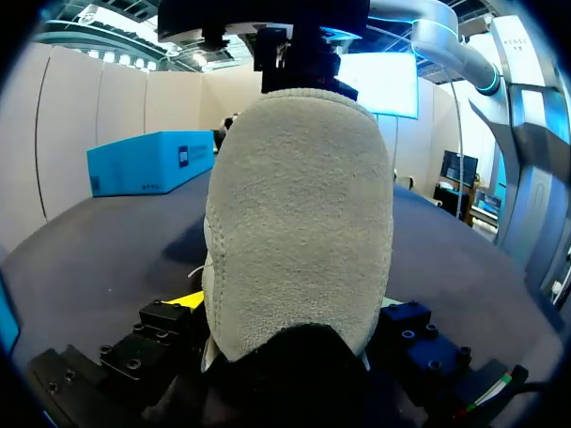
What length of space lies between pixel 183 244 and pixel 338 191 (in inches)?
7.97

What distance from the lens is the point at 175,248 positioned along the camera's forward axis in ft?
0.646

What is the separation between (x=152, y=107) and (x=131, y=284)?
2.674 m

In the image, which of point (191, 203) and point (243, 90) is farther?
point (243, 90)

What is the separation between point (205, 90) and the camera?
220.9 centimetres

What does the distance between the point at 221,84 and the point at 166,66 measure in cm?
275.4

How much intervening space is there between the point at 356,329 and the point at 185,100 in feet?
9.585

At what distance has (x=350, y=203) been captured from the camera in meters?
0.061

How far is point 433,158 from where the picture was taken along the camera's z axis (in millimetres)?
1931

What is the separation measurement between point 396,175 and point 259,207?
2.348 meters

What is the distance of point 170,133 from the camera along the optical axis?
37.2 cm

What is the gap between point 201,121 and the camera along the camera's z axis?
2361 millimetres

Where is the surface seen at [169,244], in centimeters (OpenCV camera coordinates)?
(-13.6, 3.5, 20.3)

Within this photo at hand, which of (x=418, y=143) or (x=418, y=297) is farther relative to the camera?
(x=418, y=143)

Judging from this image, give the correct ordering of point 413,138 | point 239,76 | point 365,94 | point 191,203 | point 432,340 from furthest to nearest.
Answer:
point 239,76
point 413,138
point 365,94
point 191,203
point 432,340

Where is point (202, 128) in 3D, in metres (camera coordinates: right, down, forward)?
(-1.144, -1.186, 2.387)

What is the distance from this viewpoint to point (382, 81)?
4.438 ft

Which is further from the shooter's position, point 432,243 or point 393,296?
point 432,243

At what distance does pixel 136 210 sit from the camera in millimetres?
295

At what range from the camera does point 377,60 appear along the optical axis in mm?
1295

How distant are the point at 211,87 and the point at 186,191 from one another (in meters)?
2.561

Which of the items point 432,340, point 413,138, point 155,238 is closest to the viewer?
point 432,340

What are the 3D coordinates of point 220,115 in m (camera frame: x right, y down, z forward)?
(-0.863, -1.299, 2.301)
